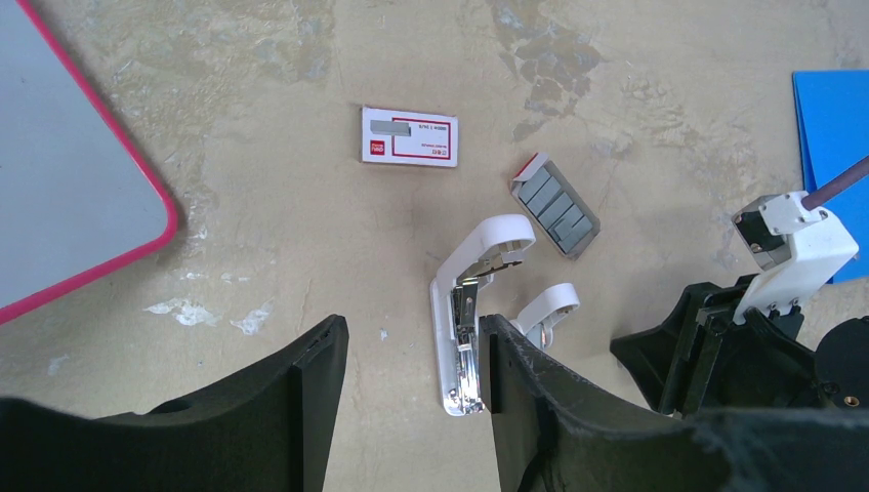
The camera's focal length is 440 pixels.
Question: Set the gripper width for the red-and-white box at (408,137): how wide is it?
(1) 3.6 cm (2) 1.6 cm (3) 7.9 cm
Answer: 1

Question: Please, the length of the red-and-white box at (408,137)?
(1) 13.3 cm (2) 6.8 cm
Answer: 2

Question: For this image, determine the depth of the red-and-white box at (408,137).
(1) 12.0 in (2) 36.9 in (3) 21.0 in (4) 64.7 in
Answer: 1

